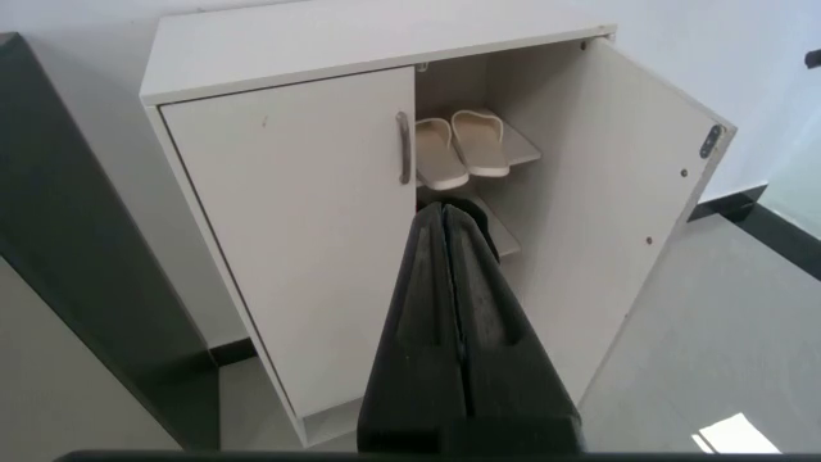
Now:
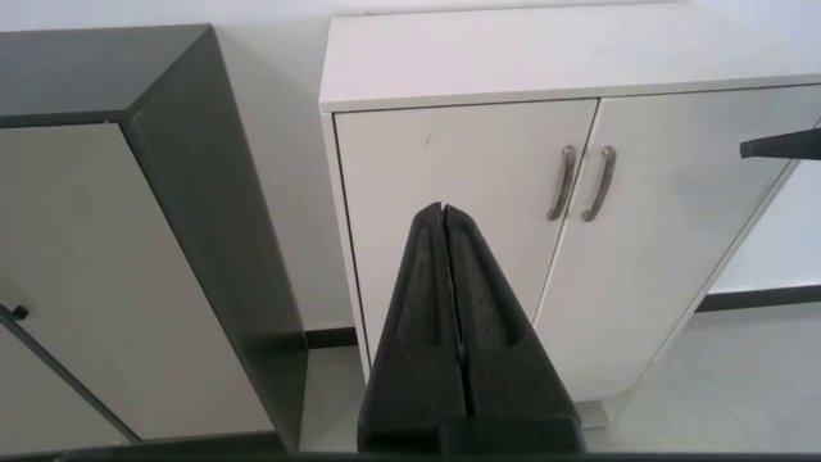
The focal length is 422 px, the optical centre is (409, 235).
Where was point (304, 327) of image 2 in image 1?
[208, 345]
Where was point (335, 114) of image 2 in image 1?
[161, 107]
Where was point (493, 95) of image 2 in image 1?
[313, 72]
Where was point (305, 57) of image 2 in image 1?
[145, 64]
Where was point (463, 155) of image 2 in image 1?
[301, 133]
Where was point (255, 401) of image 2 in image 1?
[156, 425]
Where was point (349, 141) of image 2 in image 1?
[183, 132]
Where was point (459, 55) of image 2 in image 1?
[286, 43]
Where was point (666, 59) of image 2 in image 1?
[469, 29]
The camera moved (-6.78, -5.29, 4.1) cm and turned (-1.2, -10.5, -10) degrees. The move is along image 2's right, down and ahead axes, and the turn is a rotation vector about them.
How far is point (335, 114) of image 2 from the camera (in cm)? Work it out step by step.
In image 1: (161, 107)
Lens distortion: small
With the camera's turn undone = (161, 107) rotated by (1.2, 10.5, 10) degrees = (278, 76)
Disparity in x = 278 - 335 = -57 px
Pixels from centre = 278 - 409 = -131 px
Depth = (focal length * move right - pixels from centre * move ahead) / disparity = (422 * (-6.78) - (-131) * 4.1) / (-57) = (-2861.16 - (-537.1)) / (-57) = -2324.06 / (-57) = 40.8 cm
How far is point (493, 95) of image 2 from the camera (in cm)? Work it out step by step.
In image 1: (313, 72)
Lens distortion: small
With the camera's turn undone = (313, 72) rotated by (1.2, 10.5, 10) degrees = (421, 57)
Disparity in x = 421 - 493 = -72 px
Pixels from centre = 421 - 409 = 12 px
Depth = (focal length * move right - pixels from centre * move ahead) / disparity = (422 * (-6.78) - 12 * 4.1) / (-72) = (-2861.16 - 49.2) / (-72) = -2910.36 / (-72) = 40.4 cm
